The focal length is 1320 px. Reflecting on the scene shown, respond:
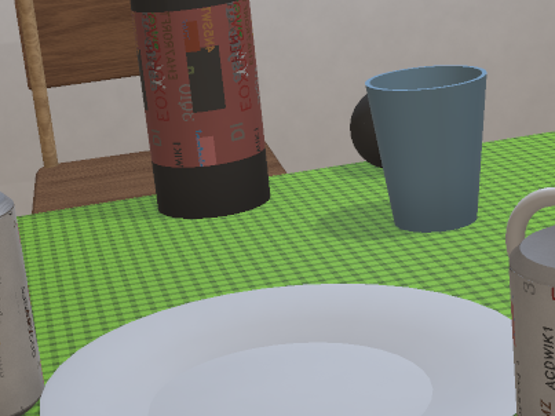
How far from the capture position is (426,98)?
85.5cm

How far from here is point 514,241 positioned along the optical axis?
70.2 centimetres

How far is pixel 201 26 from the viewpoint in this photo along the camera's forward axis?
37.08 inches

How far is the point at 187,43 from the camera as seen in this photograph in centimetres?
94.4

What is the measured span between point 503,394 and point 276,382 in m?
0.122

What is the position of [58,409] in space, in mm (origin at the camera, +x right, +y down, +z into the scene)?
(-105, 97, 627)

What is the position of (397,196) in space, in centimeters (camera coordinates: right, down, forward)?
(8.0, -0.8, 89.5)

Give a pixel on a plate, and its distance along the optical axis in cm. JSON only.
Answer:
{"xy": [285, 386], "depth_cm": 66.1}

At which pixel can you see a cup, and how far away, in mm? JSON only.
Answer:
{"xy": [430, 143], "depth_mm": 867}

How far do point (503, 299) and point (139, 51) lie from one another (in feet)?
1.163

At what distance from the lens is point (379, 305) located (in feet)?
2.391

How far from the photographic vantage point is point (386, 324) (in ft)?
2.336

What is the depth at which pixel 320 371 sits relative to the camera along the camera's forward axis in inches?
26.57

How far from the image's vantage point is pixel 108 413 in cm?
63.3
